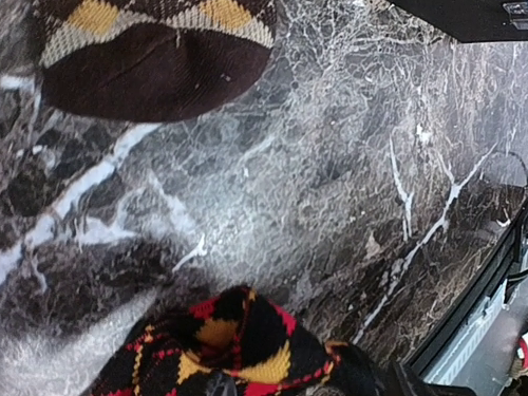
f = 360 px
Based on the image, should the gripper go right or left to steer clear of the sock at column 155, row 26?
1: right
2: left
1
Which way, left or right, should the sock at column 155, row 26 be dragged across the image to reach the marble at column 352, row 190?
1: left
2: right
2
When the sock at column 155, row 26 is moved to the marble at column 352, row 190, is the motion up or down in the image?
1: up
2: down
2
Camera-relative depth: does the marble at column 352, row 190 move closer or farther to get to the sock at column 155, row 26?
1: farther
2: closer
2
